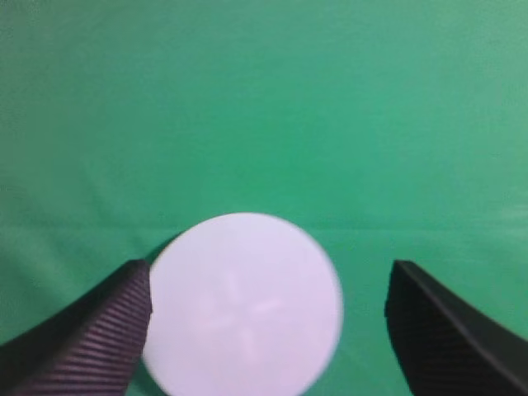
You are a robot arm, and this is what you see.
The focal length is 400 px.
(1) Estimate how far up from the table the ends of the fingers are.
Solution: roughly 12.9 cm
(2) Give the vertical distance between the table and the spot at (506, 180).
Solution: roughly 0.0 cm
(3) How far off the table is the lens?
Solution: roughly 25.0 cm
